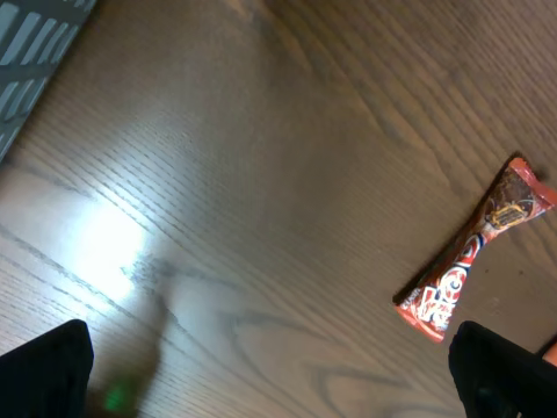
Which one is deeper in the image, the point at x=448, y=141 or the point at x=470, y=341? the point at x=448, y=141
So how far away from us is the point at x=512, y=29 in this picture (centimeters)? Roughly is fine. roughly 31 centimetres
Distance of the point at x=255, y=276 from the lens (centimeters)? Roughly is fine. roughly 34 centimetres
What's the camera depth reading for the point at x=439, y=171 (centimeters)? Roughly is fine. roughly 33 centimetres
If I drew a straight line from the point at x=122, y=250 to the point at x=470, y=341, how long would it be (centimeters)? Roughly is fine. roughly 28 centimetres
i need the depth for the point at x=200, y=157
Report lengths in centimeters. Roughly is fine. roughly 30 centimetres
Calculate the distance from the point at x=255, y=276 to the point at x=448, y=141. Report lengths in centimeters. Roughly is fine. roughly 21 centimetres
